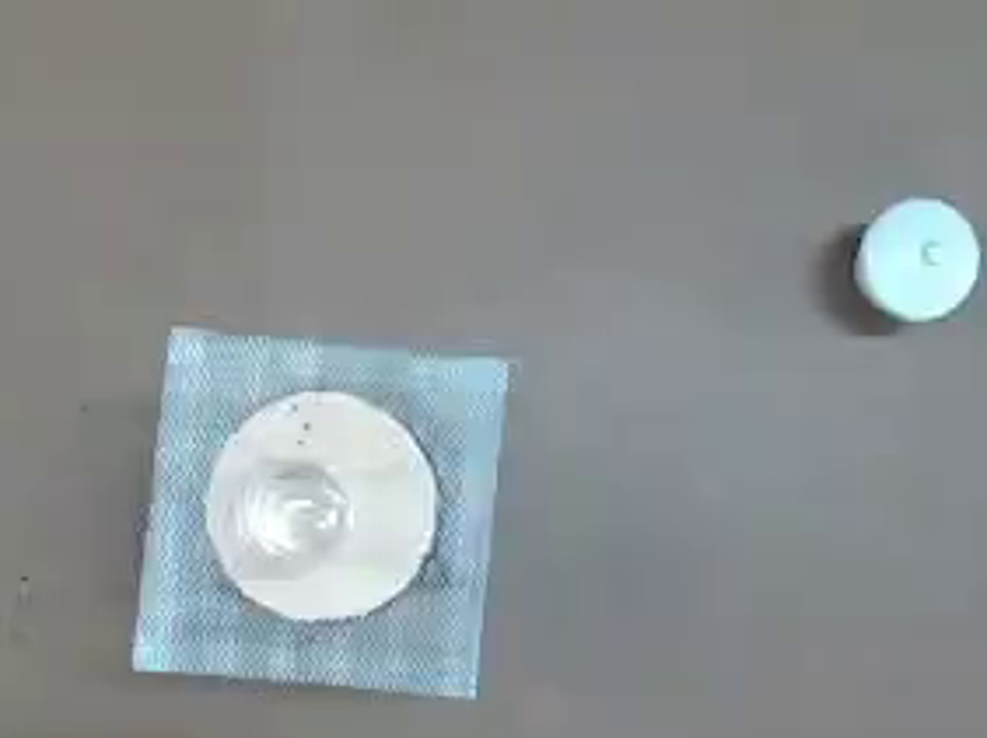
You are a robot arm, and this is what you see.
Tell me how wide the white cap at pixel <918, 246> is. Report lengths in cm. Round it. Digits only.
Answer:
5
